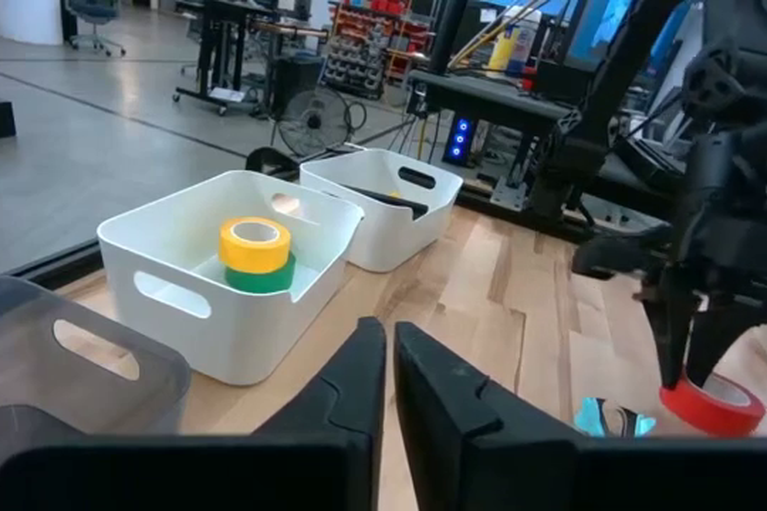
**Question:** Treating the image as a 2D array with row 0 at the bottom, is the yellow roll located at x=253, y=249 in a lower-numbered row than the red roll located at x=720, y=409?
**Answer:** no

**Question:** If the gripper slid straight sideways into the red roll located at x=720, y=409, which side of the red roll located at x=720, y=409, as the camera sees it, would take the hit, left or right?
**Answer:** left

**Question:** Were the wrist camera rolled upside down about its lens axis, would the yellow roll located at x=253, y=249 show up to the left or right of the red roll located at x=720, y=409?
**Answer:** right

